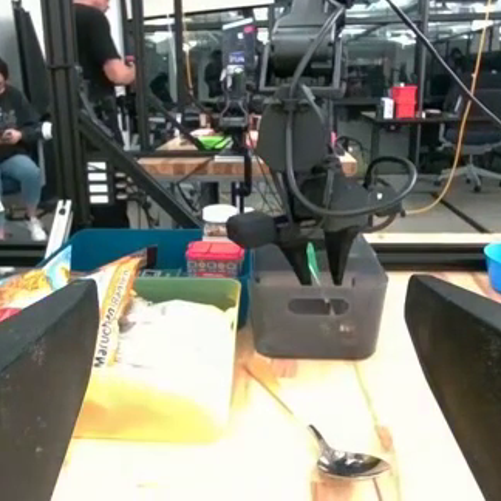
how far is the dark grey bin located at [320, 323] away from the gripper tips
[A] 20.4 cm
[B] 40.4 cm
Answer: [B] 40.4 cm
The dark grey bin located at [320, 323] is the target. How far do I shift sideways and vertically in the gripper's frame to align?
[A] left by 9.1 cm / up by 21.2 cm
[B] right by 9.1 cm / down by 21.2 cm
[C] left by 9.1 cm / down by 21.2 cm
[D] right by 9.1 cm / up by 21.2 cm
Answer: [B] right by 9.1 cm / down by 21.2 cm
